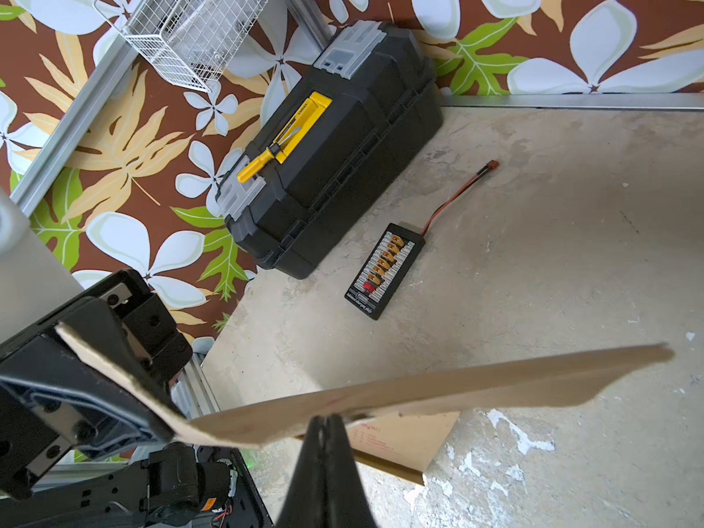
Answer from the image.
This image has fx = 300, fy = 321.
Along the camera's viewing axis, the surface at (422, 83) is 18.5 inches out.
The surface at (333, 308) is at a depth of 20.7 inches.
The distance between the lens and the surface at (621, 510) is 11.1 inches.
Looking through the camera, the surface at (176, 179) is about 21.5 inches away.
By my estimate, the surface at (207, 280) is 26.1 inches from the camera.
